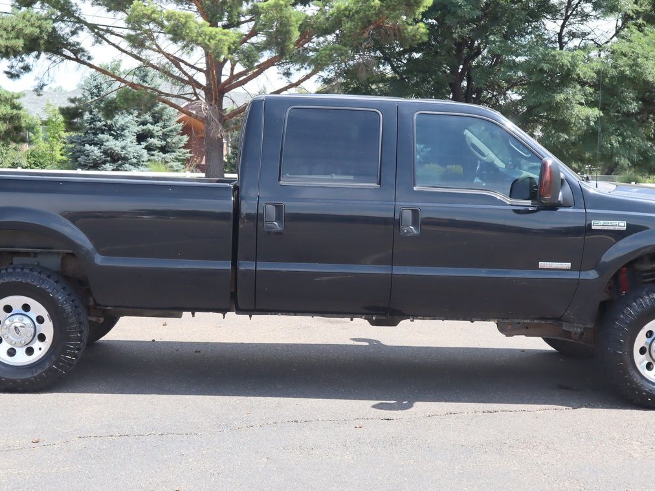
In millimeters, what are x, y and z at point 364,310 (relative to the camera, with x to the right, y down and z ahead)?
(265, 463, 6114)

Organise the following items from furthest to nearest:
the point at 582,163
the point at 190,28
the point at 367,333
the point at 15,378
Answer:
1. the point at 582,163
2. the point at 190,28
3. the point at 367,333
4. the point at 15,378

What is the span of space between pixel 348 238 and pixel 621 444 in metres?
2.21

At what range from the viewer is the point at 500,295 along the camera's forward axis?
611 cm

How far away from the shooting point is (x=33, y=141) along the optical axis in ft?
157

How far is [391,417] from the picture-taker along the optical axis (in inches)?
226

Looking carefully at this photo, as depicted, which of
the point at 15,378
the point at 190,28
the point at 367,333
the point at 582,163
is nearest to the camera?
the point at 15,378

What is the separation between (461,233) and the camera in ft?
19.8

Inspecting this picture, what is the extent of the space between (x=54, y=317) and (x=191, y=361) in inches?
60.5

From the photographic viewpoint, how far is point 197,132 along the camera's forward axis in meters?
52.4

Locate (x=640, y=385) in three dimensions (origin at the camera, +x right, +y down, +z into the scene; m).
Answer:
(2.23, 1.00, 6.14)

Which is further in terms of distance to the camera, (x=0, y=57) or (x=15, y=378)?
(x=0, y=57)

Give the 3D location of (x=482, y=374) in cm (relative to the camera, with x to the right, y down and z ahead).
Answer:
(128, 107, 711)

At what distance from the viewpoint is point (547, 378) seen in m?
7.09

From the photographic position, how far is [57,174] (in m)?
6.48

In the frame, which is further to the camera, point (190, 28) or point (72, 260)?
point (190, 28)

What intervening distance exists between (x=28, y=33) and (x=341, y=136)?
22139 millimetres

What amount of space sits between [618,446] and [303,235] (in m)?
2.45

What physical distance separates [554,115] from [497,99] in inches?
194

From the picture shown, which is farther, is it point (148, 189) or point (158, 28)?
point (158, 28)

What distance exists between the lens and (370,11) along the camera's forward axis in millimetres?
25257

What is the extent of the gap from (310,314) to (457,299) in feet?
3.46

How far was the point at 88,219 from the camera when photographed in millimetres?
5964
